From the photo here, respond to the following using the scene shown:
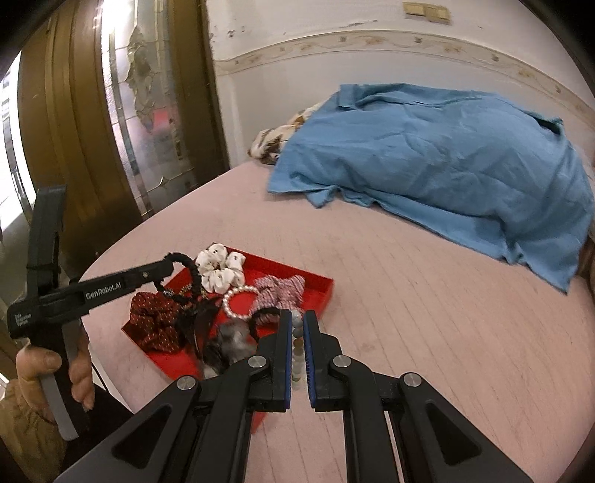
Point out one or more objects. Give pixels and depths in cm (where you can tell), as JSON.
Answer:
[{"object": "wooden door", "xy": [74, 122]}, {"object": "blue cloth", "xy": [446, 164], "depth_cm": 41.3}, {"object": "pink checked scrunchie", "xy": [282, 290], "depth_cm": 31.7}, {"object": "pearl bracelet", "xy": [238, 301]}]

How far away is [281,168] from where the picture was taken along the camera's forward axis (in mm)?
657

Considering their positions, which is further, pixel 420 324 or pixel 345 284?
pixel 345 284

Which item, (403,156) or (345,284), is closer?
(345,284)

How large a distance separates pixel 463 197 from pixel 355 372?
54.7 cm

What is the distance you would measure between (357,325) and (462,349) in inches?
6.70

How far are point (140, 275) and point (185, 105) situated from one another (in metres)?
1.110

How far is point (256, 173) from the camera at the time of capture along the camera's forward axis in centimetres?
76.8

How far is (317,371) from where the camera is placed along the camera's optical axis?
0.075 m

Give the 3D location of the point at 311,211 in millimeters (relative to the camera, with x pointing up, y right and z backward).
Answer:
(111, 43, -554)

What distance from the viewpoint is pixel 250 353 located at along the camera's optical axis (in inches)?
7.87

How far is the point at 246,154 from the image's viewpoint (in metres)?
1.213

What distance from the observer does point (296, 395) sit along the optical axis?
228mm

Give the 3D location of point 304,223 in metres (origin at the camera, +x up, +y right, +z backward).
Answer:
(0.075, 0.024, -0.513)

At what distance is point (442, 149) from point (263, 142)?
0.642 metres

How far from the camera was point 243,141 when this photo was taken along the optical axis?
1176mm

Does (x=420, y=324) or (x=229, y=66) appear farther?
(x=229, y=66)

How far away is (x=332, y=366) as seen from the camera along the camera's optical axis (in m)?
0.076
